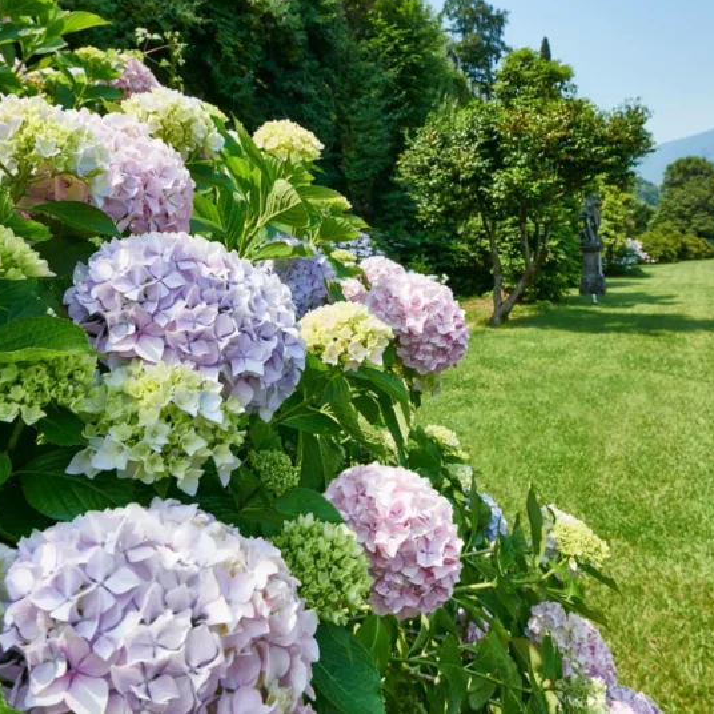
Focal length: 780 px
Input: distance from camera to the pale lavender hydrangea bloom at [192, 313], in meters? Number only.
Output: 0.619
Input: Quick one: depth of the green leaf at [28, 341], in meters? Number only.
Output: 0.589
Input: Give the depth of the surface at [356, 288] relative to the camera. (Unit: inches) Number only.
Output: 33.0
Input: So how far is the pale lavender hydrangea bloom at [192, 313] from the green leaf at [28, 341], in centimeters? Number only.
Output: 12.2
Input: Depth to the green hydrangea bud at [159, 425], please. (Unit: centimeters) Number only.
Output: 59.2
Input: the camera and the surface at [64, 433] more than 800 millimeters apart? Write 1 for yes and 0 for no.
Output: 0
